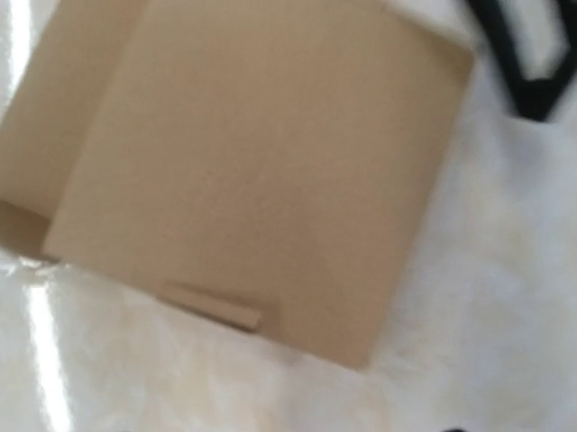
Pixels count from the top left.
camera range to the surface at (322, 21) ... 13.8 cm.
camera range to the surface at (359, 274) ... 13.4 cm.
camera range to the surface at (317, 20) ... 13.8 cm.
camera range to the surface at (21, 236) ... 16.6 cm.
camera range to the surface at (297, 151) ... 13.4 cm.
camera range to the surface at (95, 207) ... 12.9 cm.
